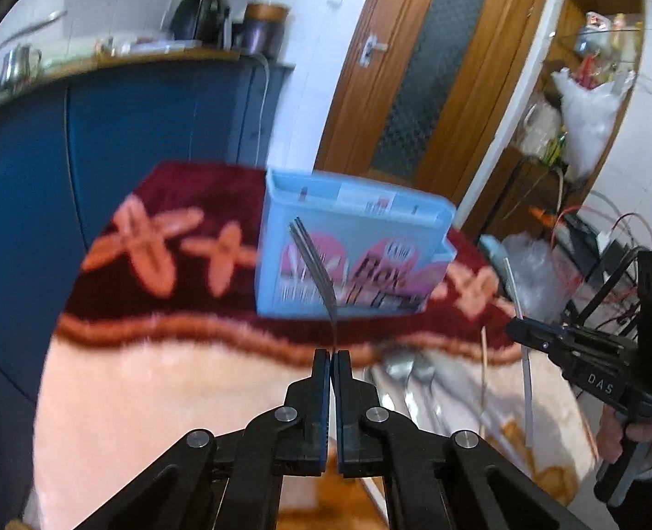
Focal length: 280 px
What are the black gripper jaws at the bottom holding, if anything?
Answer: A metal utensil, seemingly a fork
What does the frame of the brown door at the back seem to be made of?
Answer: Wood
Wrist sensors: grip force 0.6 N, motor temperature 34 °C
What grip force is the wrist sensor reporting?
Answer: 0.6 N
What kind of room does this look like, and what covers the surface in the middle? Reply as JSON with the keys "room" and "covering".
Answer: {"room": "kitchen", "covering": "a fuzzy cloth in dark red and cream with orange flowers"}
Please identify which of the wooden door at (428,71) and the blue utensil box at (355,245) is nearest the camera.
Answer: The blue utensil box.
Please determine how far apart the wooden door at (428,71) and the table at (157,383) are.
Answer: 1533 millimetres.
